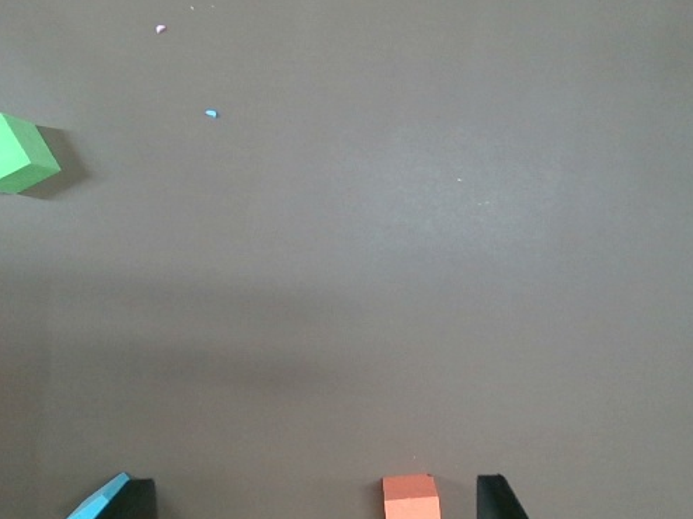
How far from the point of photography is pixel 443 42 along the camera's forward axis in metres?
0.612

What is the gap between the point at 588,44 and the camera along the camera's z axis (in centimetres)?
61.0

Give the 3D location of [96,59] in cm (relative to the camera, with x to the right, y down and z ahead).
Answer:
(-28.0, -22.3, 61.9)

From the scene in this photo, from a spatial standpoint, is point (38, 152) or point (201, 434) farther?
point (201, 434)

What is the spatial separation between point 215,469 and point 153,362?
0.482 feet

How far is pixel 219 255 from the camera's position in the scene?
0.626 meters

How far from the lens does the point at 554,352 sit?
0.625m

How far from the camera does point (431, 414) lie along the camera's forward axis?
2.068ft

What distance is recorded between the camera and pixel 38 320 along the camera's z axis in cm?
63.3

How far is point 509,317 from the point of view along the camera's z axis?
2.046 ft

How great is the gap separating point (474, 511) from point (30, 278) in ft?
1.945

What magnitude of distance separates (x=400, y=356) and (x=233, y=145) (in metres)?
0.308

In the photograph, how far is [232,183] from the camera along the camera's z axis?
2.041ft

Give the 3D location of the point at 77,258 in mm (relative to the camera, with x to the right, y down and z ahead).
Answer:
(-310, 0, 629)

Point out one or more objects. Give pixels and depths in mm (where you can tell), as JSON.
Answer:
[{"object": "loose orange cube", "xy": [414, 512], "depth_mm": 574}, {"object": "loose blue cube", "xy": [96, 507]}, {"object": "green cube", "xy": [4, 153], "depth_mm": 563}]

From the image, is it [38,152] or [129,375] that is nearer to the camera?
[38,152]

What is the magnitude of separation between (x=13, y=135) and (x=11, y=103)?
0.086 metres
